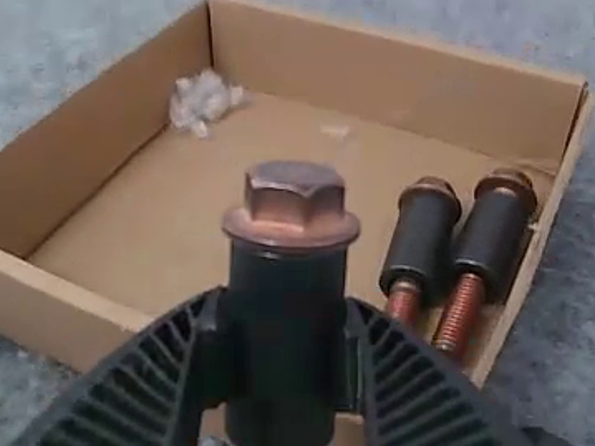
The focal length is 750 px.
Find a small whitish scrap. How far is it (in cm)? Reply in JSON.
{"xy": [201, 100], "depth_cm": 32.2}
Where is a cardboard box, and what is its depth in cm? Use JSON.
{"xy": [83, 232], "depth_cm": 27.9}
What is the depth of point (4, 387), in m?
0.23
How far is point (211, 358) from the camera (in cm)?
11.6
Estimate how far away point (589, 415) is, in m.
0.22
